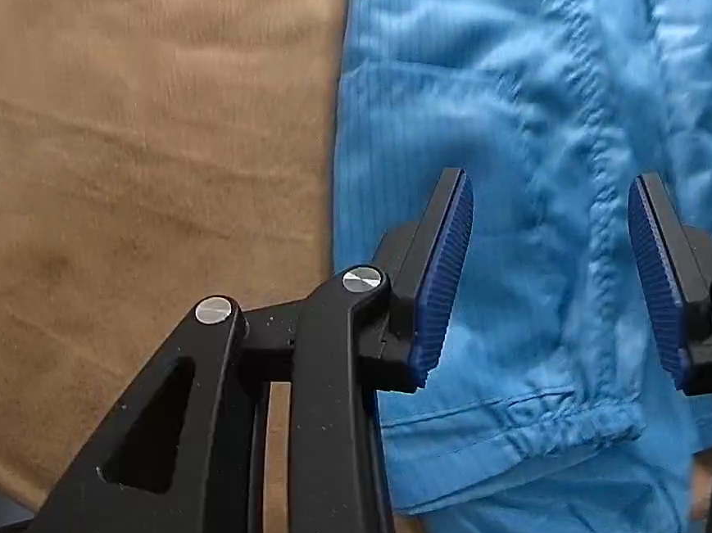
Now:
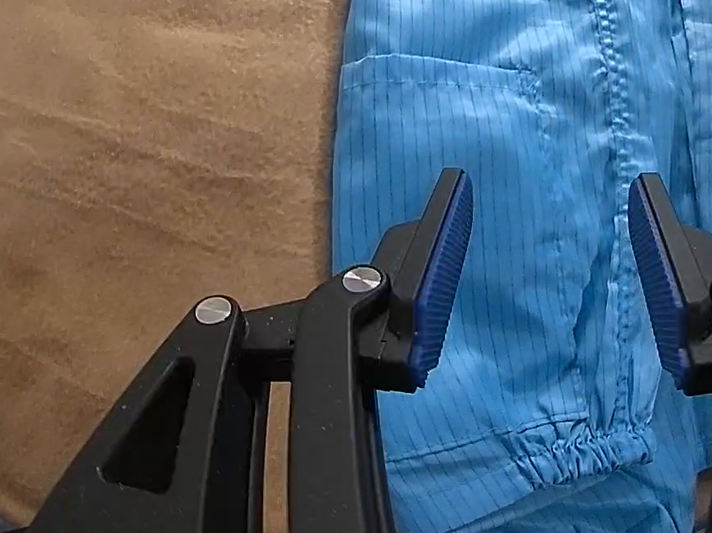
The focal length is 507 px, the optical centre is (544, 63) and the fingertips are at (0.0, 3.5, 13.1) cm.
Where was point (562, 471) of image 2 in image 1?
[550, 441]
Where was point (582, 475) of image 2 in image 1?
[570, 446]
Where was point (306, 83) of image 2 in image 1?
[309, 92]
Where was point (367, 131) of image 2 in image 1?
[362, 130]
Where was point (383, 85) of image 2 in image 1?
[376, 91]
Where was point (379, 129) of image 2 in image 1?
[373, 128]
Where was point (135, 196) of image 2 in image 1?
[158, 192]
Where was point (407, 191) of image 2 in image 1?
[399, 183]
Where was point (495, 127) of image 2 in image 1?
[476, 125]
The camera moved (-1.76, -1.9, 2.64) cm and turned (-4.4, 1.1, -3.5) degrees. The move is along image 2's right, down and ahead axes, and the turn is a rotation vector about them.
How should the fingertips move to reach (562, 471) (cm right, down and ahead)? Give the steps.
In image 1: (550, 441)
Lens distortion: too large to triangulate
Depth ~ 15.5 cm
Right of the camera ~ 0.7 cm
Down from the camera ~ 16.5 cm
From the fingertips = (right, down, depth) - fingertips = (0.7, 16.5, 15.5) - (0.0, 3.5, 13.1) = (0.7, 13.0, 2.4) cm
Would closing now pinch that exact spot? no
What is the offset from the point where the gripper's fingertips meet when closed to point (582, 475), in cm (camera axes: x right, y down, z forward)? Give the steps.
In image 1: (570, 446)
Lens distortion: too large to triangulate
Depth ~ 15.5 cm
Right of the camera ~ 1.6 cm
Down from the camera ~ 16.8 cm
From the fingertips = (right, down, depth) - fingertips = (1.6, 16.8, 15.5) - (0.0, 3.5, 13.1) = (1.6, 13.3, 2.4) cm
Would closing now pinch that exact spot? no
